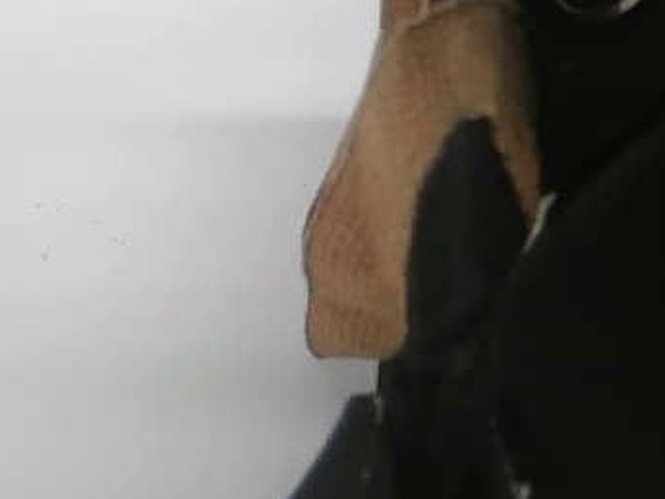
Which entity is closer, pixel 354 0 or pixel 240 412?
pixel 240 412

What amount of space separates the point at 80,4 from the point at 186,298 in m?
0.20

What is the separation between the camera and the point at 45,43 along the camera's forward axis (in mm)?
441

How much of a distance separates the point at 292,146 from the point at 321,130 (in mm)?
13

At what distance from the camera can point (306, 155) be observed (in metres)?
0.35

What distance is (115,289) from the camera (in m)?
0.34

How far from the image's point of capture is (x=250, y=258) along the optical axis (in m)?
0.33

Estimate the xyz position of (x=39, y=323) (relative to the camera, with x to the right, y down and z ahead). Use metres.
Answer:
(-0.099, 0.025, 0.335)

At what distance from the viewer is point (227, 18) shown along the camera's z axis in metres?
0.42

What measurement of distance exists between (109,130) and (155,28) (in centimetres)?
6.4

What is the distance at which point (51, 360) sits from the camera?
12.71 inches

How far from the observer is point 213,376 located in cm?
30.2

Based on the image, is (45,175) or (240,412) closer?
(240,412)

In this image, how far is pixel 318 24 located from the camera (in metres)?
0.40

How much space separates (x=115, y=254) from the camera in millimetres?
347

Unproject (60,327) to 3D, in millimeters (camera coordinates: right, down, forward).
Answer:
(-91, 26, 331)

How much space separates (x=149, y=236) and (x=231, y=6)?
0.13 meters

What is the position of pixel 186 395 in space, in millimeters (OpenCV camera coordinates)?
(-45, 45, 301)

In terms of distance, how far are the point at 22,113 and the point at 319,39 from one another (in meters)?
0.13

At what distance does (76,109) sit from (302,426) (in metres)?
0.19
